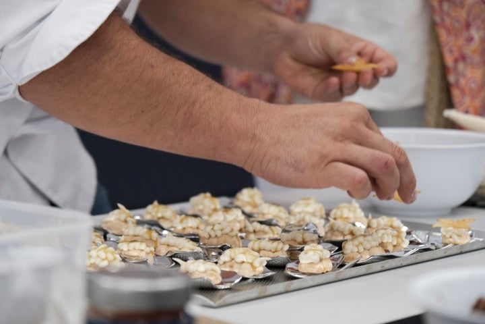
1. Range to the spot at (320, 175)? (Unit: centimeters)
around 123.8 cm
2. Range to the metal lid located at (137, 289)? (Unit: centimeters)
around 83.9 cm
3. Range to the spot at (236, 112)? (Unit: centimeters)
around 125.4 cm
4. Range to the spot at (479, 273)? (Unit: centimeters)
around 93.5 cm
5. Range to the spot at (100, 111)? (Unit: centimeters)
around 123.1 cm
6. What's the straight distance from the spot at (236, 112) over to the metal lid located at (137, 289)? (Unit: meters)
around 0.441 m
